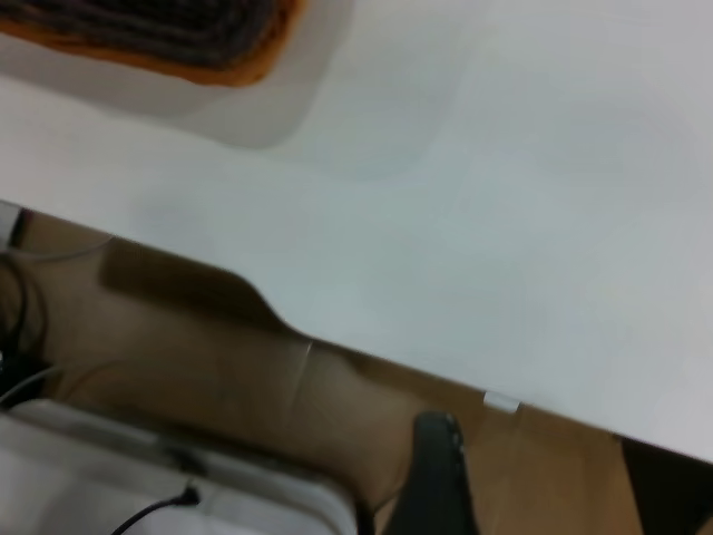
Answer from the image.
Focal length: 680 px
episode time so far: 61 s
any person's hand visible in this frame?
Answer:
No, there's no hand in view.
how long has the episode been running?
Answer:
61 s
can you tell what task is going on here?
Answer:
unclear, no task evident
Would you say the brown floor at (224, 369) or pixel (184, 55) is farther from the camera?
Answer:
The brown floor at (224, 369).
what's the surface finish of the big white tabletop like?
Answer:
plain, smooth, no pattern
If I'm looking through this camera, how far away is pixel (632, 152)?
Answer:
443 mm.
